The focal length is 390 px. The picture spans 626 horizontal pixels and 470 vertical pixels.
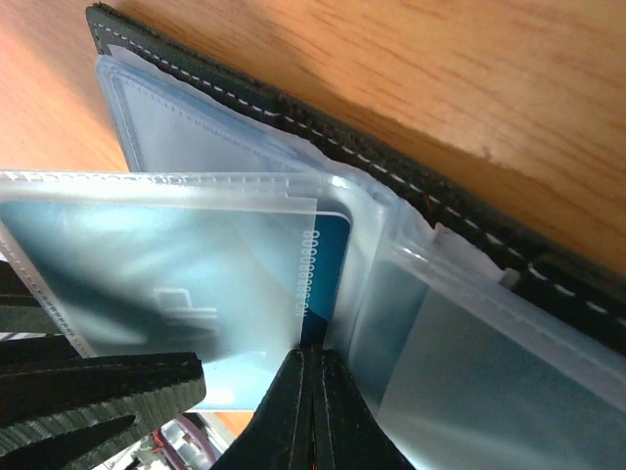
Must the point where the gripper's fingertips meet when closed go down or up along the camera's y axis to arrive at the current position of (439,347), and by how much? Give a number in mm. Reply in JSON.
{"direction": "up", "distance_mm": 17}

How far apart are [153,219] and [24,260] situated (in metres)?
0.031

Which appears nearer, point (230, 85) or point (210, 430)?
point (230, 85)

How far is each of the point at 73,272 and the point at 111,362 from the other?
0.020m

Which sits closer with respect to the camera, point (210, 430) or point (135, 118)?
point (135, 118)

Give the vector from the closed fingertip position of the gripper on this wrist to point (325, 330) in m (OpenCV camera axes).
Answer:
(0.003, -0.012, -0.011)

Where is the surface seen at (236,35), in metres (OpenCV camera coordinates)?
(-0.013, -0.033, 0.065)

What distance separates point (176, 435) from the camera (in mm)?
353

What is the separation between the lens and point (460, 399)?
6.0cm

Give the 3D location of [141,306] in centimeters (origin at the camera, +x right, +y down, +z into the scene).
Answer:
(-3.7, 1.6, 8.4)

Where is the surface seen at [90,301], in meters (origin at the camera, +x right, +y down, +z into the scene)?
(-0.047, 0.015, 0.082)

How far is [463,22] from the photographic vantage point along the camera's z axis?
4.1 cm

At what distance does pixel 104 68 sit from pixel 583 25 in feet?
0.276

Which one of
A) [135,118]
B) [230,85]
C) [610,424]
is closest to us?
[610,424]

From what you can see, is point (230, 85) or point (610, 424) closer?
point (610, 424)

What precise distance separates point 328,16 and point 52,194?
5.0 cm

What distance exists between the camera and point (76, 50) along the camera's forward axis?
0.366 feet

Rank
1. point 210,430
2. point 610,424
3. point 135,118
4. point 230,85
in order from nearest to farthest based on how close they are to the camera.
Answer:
point 610,424, point 230,85, point 135,118, point 210,430

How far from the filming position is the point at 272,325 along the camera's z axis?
0.085 meters

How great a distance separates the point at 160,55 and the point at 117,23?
0.014 meters

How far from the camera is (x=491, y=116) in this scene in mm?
44

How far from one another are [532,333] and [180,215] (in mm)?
53

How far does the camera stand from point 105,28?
0.080 m

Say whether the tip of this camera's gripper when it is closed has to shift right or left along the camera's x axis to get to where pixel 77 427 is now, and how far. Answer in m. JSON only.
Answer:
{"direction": "left", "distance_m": 0.045}

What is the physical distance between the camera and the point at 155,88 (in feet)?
0.244

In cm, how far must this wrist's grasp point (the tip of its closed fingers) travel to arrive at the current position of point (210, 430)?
27.4

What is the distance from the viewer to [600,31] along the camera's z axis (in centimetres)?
3.4
